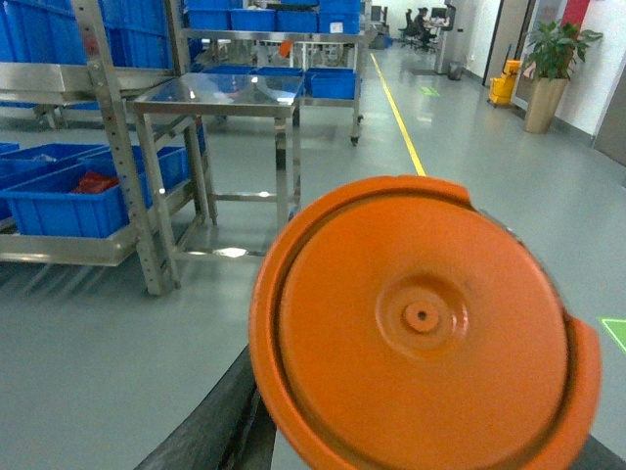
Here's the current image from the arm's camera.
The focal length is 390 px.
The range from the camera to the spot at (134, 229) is 1.5 m.
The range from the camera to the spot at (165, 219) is 1.5 m.
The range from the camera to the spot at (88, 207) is 1.3 m.
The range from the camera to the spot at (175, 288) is 1.7 m.
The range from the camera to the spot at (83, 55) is 1.3 m.
